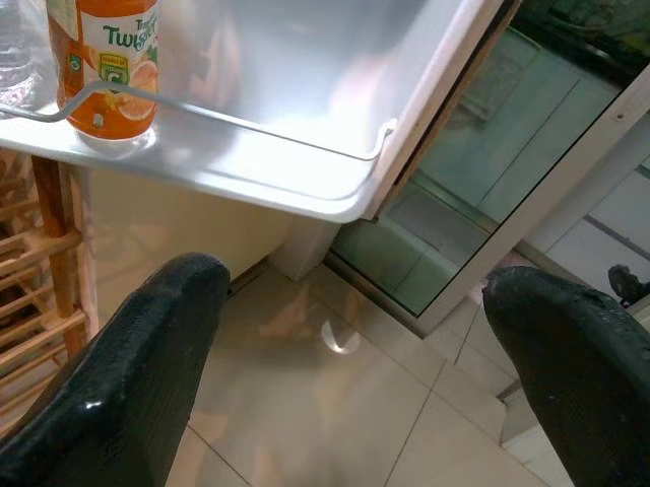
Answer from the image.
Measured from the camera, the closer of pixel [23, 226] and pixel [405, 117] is pixel [405, 117].
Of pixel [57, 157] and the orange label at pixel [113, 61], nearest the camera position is the orange label at pixel [113, 61].
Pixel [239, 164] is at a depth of thirty centimetres.
